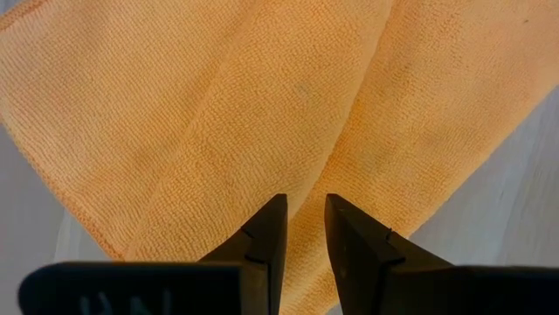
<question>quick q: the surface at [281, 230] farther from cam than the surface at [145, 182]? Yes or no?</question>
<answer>No.</answer>
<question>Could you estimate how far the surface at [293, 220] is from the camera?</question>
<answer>12.9cm.</answer>
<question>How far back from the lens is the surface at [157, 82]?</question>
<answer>13.1cm.</answer>
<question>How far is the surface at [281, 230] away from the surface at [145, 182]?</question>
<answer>8.0cm.</answer>
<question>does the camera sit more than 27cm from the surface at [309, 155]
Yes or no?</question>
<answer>No.</answer>
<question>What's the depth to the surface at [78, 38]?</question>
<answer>12.9cm.</answer>
